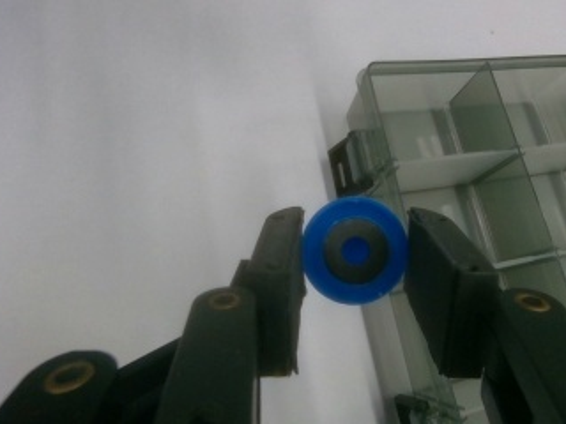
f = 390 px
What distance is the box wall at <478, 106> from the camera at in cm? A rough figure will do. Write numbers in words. nineteen centimetres
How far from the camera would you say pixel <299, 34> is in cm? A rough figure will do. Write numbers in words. twenty-two centimetres
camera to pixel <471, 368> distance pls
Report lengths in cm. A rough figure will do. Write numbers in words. seven centimetres
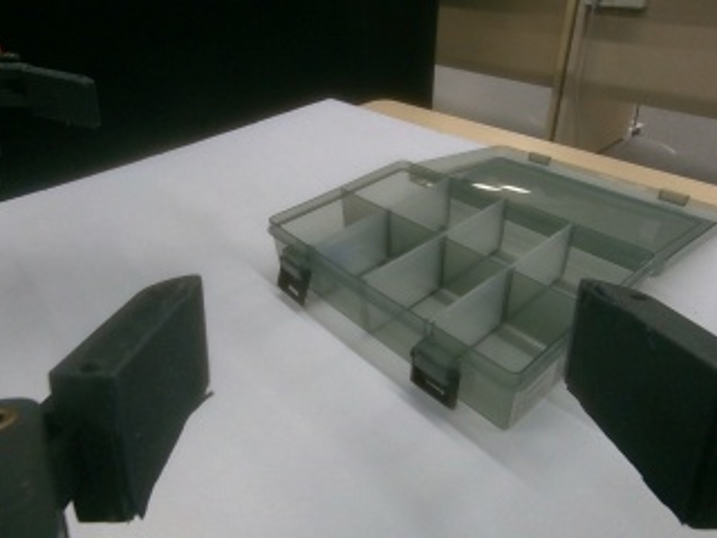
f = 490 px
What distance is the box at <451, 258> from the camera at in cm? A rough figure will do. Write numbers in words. thirty centimetres
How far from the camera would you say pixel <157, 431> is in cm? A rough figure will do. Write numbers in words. six centimetres
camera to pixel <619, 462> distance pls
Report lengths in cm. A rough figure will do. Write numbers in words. twenty-two centimetres
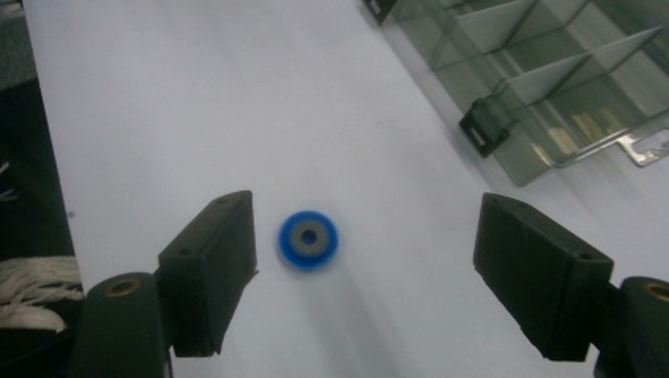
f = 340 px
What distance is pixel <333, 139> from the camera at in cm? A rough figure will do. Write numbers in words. twenty centimetres
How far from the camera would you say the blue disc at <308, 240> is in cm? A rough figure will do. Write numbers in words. seventeen centimetres
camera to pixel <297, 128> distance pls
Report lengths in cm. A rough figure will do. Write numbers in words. twenty centimetres
